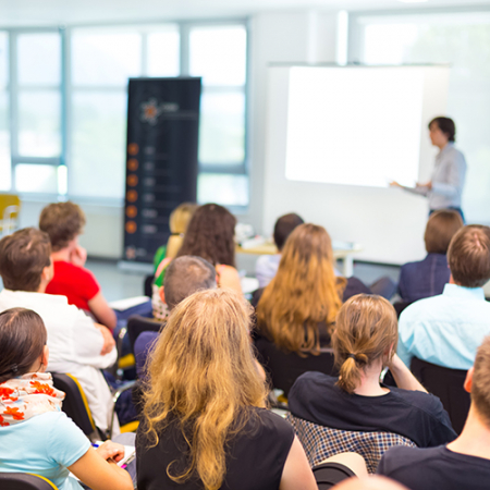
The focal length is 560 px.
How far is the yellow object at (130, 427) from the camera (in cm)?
224.2
